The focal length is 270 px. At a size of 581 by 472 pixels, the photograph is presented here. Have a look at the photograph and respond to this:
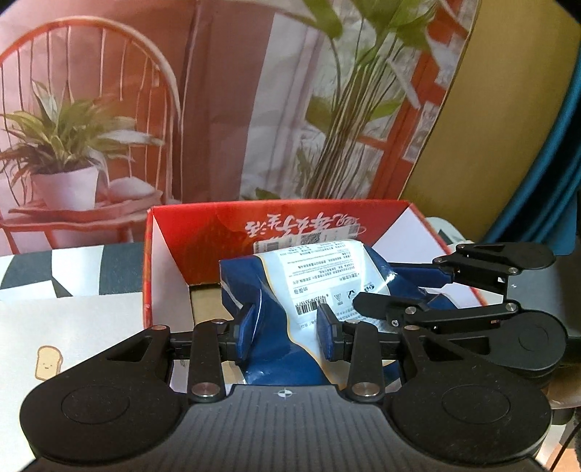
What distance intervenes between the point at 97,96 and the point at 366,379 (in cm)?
42.4

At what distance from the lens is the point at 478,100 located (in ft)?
1.374

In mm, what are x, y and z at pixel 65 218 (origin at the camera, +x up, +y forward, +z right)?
(47, 374, -407)

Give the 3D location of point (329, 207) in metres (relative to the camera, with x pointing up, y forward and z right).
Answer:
(0.037, 0.277, 0.040)

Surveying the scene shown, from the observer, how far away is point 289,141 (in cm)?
43.5

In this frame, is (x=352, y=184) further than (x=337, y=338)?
Yes

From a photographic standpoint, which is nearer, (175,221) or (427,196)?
(175,221)

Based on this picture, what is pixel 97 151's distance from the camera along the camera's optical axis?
1.062ft

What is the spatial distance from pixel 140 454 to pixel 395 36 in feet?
1.714

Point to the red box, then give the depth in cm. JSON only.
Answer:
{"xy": [160, 261], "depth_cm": 20.3}

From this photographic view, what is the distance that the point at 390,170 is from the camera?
55.0 centimetres

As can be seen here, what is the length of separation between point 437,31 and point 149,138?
0.525 m

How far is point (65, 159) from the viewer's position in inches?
12.02

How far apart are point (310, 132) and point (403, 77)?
20.5cm

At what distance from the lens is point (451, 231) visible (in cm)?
53.6

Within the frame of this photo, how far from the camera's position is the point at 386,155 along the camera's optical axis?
51.6 centimetres

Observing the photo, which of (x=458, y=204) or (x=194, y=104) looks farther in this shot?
(x=458, y=204)

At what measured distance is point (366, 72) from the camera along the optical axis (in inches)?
14.67
